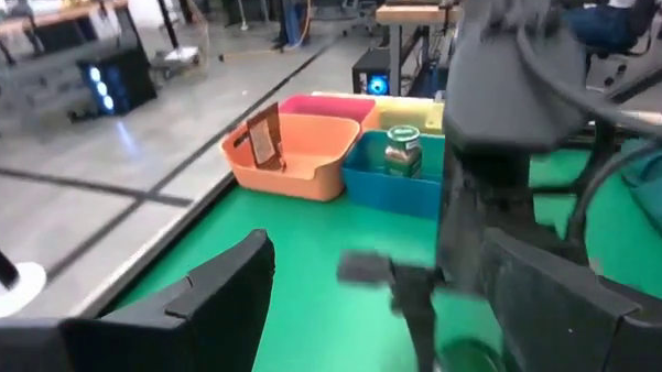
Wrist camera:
- the blue bin @ (394,194) horizontal side vs hand: right
- the blue bin @ (394,194) approach-axis distance ahead of gripper: 38.9 centimetres
